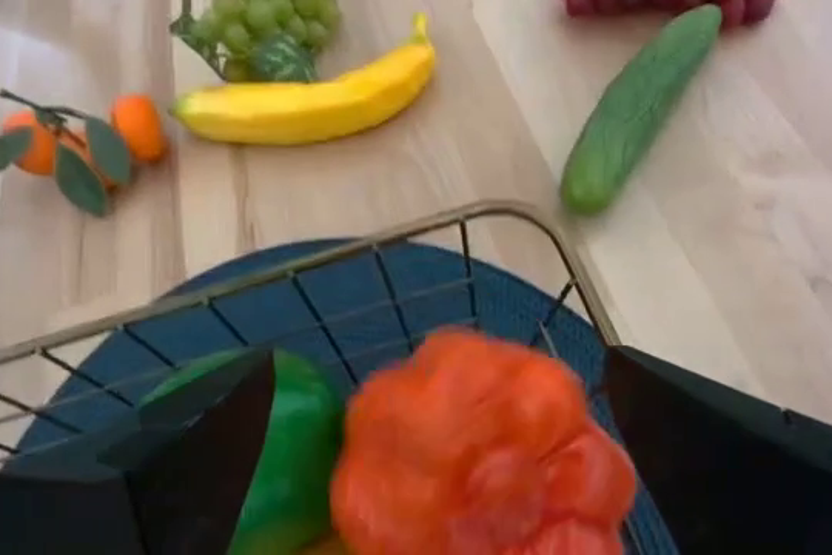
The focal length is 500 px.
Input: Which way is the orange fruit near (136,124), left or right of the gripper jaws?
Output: left
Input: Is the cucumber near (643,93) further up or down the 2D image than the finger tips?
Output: Up.
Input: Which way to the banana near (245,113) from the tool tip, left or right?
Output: left
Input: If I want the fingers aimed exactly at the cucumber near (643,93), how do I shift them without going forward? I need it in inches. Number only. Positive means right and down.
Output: (5, -2)
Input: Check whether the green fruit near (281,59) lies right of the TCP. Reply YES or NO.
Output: NO.
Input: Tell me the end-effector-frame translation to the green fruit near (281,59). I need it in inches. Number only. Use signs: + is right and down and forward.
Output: (-3, -3, 10)
